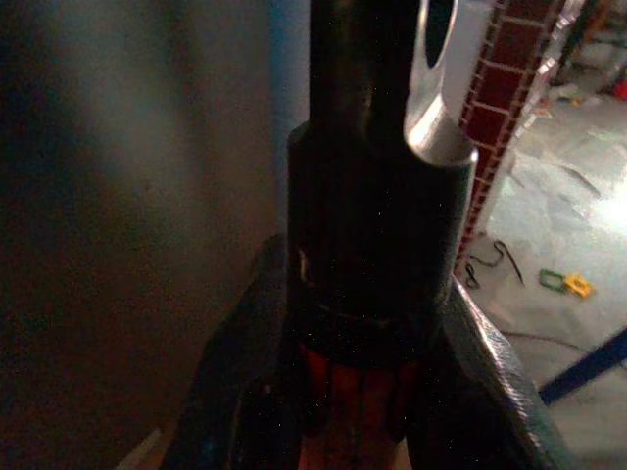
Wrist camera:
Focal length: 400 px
Prompt: How far from the camera would you say the red handle at pixel 348,412 is? No need to be exact.
Response: About 68 mm.

Prompt: Is the point at 420,413 located more distant from the camera compared to the point at 506,286? Answer yes or no.
Response: No.

Prompt: Is the point at 315,356 farther from the camera than the point at 604,300? Answer yes or no.
Response: No.

Prompt: Of the point at 573,280 and the point at 124,37, is the latter farther from the camera? Answer yes or no.
Response: No.

Prompt: I want to know how far the point at 110,26 is from the camera. No need to be exact.
Response: About 393 mm.

